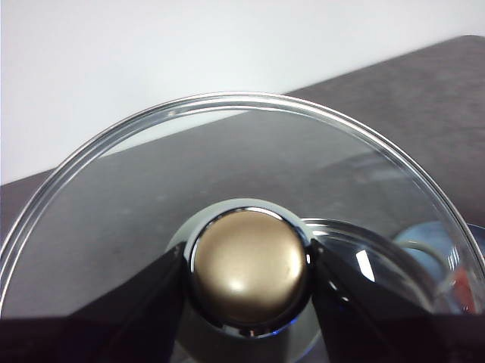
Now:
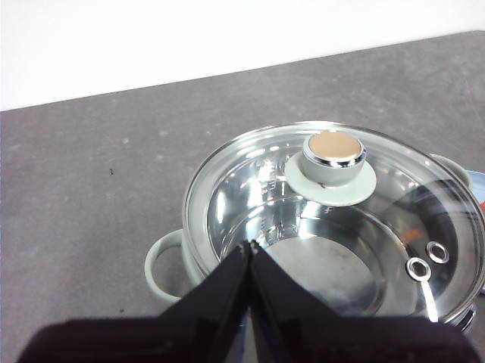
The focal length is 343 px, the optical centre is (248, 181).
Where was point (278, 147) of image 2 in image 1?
hidden
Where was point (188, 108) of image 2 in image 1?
[183, 165]
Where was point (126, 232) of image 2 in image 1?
hidden
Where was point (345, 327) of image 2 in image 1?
on the gripper
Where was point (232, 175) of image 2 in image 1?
hidden
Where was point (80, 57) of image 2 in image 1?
[74, 126]
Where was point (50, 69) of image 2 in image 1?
[47, 141]
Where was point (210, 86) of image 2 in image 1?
[202, 136]
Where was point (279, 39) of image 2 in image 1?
[264, 76]
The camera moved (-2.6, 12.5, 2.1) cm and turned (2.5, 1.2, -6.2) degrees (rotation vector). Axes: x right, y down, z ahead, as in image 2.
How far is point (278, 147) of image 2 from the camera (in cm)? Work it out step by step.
In image 1: hidden, so can't triangulate
Depth ≈ 36.7 cm
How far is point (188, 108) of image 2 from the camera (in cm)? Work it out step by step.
In image 1: (183, 165)
Lens distortion: small
With the camera's turn undone = (183, 165) rotated by (-2.5, -1.2, 6.2) degrees = (177, 173)
Shift in y = 173 − 108 = 65 px
Pixels from centre = 173 − 181 = -8 px
Depth = (focal length × move down − pixels from centre × move ahead) ÷ shift = (343 × 12.5 − (-8) × 2.1) ÷ 65 = (4287.5 − (-16.8)) ÷ 65 = 4304.3 ÷ 65 = 66.2 cm
